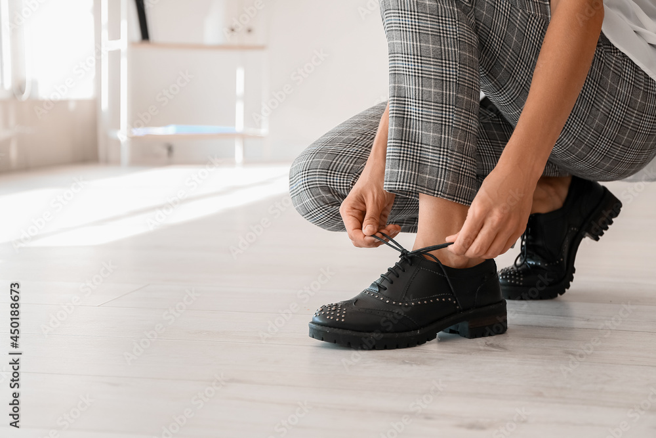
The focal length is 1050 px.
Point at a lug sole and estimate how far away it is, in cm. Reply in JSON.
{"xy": [424, 335], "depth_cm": 134.9}
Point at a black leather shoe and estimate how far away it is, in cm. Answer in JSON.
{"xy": [416, 305], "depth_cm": 134.3}
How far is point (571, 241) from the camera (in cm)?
161.8
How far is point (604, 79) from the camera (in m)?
1.445
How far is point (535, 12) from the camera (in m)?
1.394
